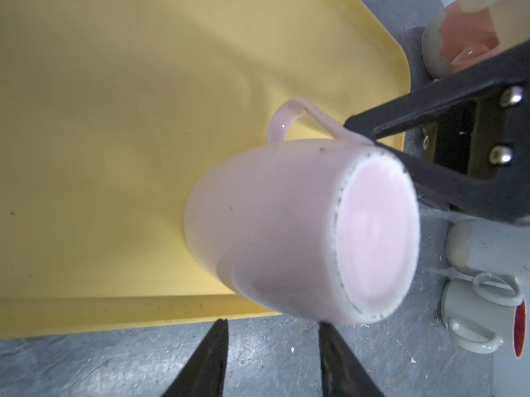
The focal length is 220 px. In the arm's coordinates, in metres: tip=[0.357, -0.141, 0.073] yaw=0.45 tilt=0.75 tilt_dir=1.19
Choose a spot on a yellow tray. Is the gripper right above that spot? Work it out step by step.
Yellow tray: pixel (111, 94)
Spot straight below the gripper: (216, 286)
Offset right in the picture ~ -0.057 m
Offset up in the picture ~ 0.103 m
Picture right, in the arm's axes = (cos(yaw), sin(yaw)) = (cos(0.45), sin(0.45)) = (0.900, 0.435)
Picture up, in the arm's axes = (-sin(yaw), cos(yaw)) = (-0.435, 0.900)
Move = offset right * picture right + offset up * picture up = -0.057 * (0.900, 0.435) + 0.103 * (-0.435, 0.900) = (-0.096, 0.068) m
Goal = tip + move = (0.357, -0.141) + (-0.096, 0.068) = (0.261, -0.073) m
Distance to move = sqrt((-0.096)**2 + 0.068**2) = 0.118 m
Lined up (within 0.02 m)? 0.118 >= 0.02, so no
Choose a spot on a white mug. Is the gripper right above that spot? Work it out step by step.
White mug: pixel (495, 251)
Spot straight below the gripper: (216, 286)
Offset right in the picture ~ 0.380 m
Offset up in the picture ~ -0.010 m (measured in the arm's xy plane; from this camera angle, the point appears above the landing spot)
Picture right, in the arm's axes = (cos(yaw), sin(yaw)) = (cos(0.45), sin(0.45)) = (0.900, 0.435)
Picture up, in the arm's axes = (-sin(yaw), cos(yaw)) = (-0.435, 0.900)
Move = offset right * picture right + offset up * picture up = 0.380 * (0.900, 0.435) + (-0.010) * (-0.435, 0.900) = (0.346, 0.156) m
Goal = tip + move = (0.357, -0.141) + (0.346, 0.156) = (0.703, 0.015) m
Distance to move = sqrt(0.346**2 + 0.156**2) = 0.380 m
Lined up (within 0.02 m)? 0.380 >= 0.02, so no
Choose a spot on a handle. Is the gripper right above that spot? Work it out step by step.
Handle: pixel (504, 299)
Spot straight below the gripper: (216, 286)
Offset right in the picture ~ 0.365 m
Offset up in the picture ~ -0.067 m
Picture right, in the arm's axes = (cos(yaw), sin(yaw)) = (cos(0.45), sin(0.45)) = (0.900, 0.435)
Picture up, in the arm's axes = (-sin(yaw), cos(yaw)) = (-0.435, 0.900)
Move = offset right * picture right + offset up * picture up = 0.365 * (0.900, 0.435) + (-0.067) * (-0.435, 0.900) = (0.358, 0.098) m
Goal = tip + move = (0.357, -0.141) + (0.358, 0.098) = (0.715, -0.043) m
Distance to move = sqrt(0.358**2 + 0.098**2) = 0.371 m
Lined up (within 0.02 m)? 0.371 >= 0.02, so no
